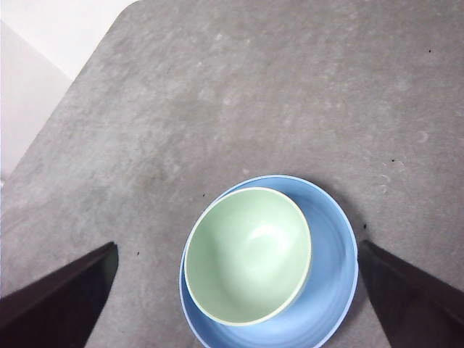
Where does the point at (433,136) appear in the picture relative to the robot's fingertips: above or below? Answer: above
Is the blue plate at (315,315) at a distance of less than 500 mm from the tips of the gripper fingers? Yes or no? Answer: yes
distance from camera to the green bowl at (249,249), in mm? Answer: 378 mm
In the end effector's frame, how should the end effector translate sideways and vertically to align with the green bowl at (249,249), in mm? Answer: 13 mm to the right; 148 mm down
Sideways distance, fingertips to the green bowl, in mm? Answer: 13 mm to the right
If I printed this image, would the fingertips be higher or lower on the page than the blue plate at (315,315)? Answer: higher
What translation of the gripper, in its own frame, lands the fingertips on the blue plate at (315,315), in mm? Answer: 73 mm to the right; 168 mm down; 138 mm forward
